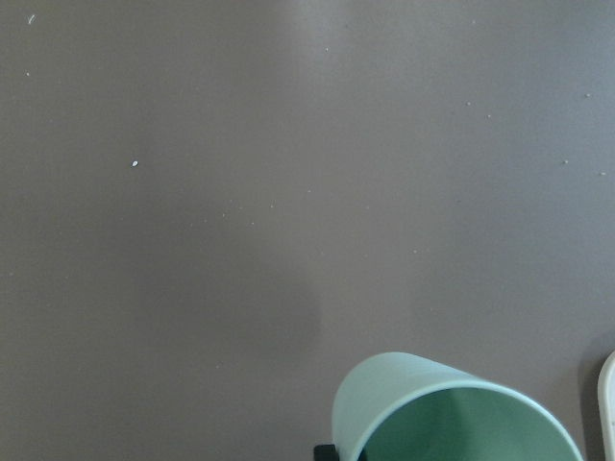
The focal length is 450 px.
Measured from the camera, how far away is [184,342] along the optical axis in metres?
0.27

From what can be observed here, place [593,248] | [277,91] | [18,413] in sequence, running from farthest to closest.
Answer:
1. [593,248]
2. [277,91]
3. [18,413]

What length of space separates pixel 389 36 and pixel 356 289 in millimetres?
183

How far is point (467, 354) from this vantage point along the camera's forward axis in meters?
0.30

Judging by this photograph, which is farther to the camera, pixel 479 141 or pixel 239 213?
pixel 479 141

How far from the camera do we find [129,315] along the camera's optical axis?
26.6 cm

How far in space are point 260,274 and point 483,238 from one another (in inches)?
6.14

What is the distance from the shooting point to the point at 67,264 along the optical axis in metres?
0.27

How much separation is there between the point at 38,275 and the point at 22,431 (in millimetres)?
88

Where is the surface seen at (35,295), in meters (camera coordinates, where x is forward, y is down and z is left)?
(0.259, 0.036, 0.159)

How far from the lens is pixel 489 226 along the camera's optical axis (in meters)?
0.31

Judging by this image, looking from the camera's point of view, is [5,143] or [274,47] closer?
[5,143]

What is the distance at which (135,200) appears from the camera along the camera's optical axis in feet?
0.91

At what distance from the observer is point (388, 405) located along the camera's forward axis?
0.19 m

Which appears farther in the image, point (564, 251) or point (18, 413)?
point (564, 251)

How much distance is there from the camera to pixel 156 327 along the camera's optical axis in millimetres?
267

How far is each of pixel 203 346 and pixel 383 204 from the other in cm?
14.8

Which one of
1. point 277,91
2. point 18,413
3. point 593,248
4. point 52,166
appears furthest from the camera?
point 593,248

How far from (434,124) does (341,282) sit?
0.13 metres

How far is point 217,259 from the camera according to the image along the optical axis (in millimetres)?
279

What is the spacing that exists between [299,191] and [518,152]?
0.16 metres

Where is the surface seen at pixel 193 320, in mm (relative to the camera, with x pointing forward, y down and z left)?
(271, 53, 69)

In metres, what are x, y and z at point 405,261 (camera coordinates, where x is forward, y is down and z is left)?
(0.299, 0.019, -0.065)
